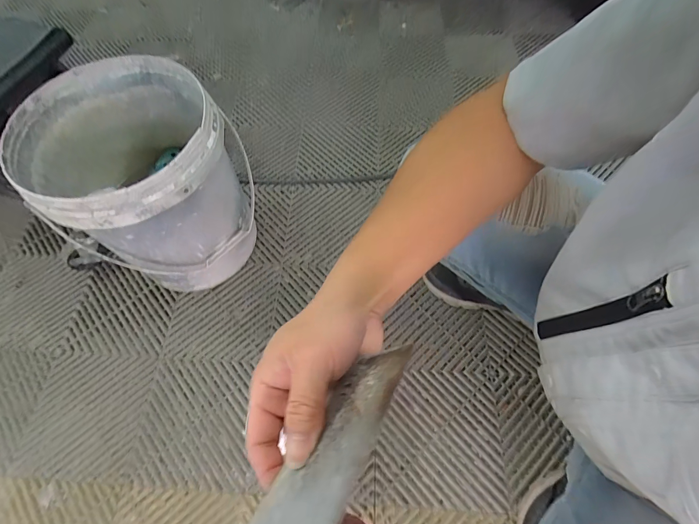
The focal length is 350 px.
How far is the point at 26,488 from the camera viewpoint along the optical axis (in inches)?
21.55

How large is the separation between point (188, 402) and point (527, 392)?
0.588m

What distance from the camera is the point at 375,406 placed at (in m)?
0.174

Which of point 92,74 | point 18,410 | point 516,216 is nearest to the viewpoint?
point 516,216

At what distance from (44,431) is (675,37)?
894mm

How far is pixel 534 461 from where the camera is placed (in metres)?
0.556

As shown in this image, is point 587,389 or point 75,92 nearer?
point 587,389

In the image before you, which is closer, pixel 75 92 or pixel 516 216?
pixel 516 216

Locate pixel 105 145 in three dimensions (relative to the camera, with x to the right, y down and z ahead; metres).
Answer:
(-0.428, -0.205, 0.595)

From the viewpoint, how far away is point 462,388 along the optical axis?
0.607 metres

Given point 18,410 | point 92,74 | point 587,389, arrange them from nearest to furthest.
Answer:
point 587,389
point 92,74
point 18,410

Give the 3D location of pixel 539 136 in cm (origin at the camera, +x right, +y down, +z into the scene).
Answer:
(13.0, -8.7, 24.0)

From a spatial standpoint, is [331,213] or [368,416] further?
[331,213]

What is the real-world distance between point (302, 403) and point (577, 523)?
0.296 meters

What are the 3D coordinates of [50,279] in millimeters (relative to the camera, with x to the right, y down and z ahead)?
(-628, 36, 714)

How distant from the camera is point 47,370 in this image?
630mm

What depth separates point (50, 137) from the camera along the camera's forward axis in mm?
523

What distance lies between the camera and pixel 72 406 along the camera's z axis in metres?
0.606

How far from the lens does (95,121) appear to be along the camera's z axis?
569mm

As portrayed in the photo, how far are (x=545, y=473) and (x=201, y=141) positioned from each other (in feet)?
2.319

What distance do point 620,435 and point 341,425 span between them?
18.1 cm

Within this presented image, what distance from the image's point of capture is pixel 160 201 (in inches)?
17.45

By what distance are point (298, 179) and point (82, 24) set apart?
1085 millimetres
